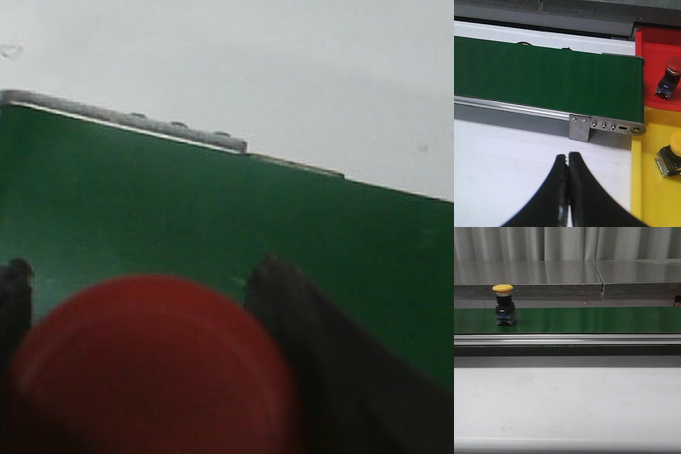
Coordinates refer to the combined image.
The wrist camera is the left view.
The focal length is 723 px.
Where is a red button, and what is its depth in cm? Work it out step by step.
Position in the image: (151, 410)
Opposite edges: (8, 405), (294, 405)
Size in pixels = 294 - 8 = 286 px
True size ≈ 3.7 cm
Distance from the camera = focal length * true size / size in pixels = 723 * 3.7 / 286 = 9.4 cm
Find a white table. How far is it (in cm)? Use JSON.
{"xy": [255, 3], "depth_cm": 32.4}
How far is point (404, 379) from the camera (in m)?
0.09
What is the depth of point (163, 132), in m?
0.22
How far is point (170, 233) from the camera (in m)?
0.21
